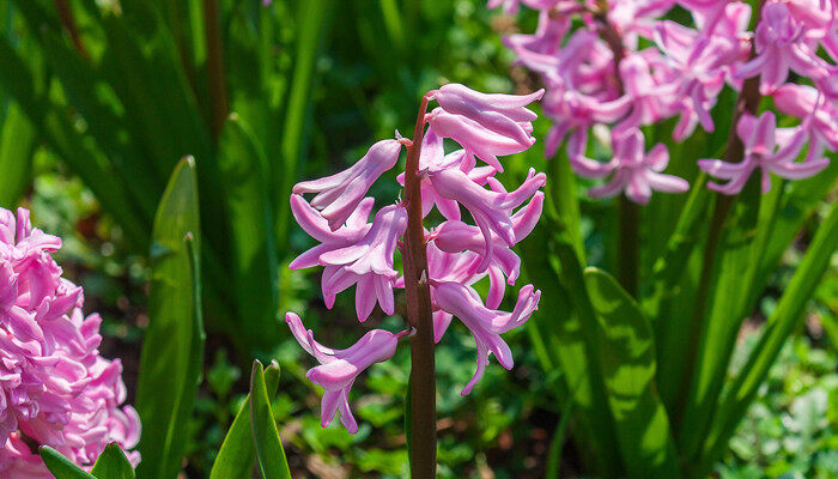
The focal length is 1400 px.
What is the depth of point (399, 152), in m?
0.397
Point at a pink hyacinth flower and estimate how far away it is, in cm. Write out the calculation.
Pixel: (763, 156)
Endpoints: (703, 169), (827, 159)
Apparent size = sqrt((827 - 703)^2 + (169 - 159)^2) = 124 px
Actual size ≈ 4.3 cm
Distance = focal length * actual size / apparent size = 1400 * 4.3 / 124 = 48.5 cm
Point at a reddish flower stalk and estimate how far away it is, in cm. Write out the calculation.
Pixel: (420, 314)
Endpoints: (424, 98), (424, 476)
Apparent size = 476 - 98 = 378 px
Actual size ≈ 11.2 cm
Distance = focal length * actual size / apparent size = 1400 * 11.2 / 378 = 41.5 cm
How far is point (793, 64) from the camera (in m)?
0.472
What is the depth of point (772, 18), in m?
0.468
